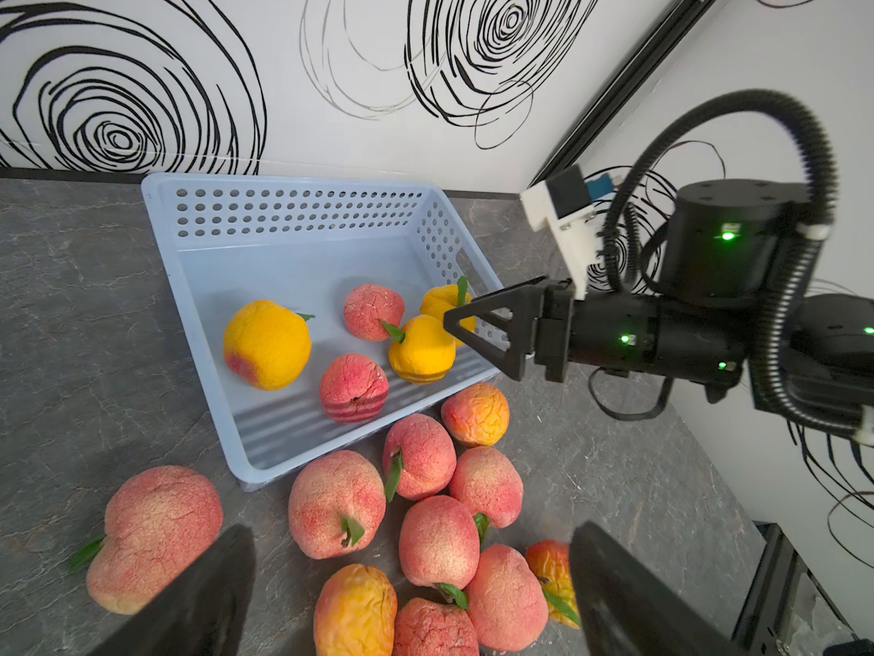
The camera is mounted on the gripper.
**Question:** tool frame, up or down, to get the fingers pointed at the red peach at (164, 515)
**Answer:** Down.

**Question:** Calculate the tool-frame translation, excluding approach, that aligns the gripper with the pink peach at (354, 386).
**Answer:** 5.0 cm to the left, then 9.8 cm down.

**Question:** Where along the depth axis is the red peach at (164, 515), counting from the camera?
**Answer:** 21.8 cm.

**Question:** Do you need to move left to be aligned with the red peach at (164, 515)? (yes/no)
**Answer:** Yes.

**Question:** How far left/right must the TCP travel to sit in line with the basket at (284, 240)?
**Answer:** 14.7 cm to the left.

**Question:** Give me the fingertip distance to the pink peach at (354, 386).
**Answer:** 23.3 cm.

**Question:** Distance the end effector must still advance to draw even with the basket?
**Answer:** 36.6 cm.

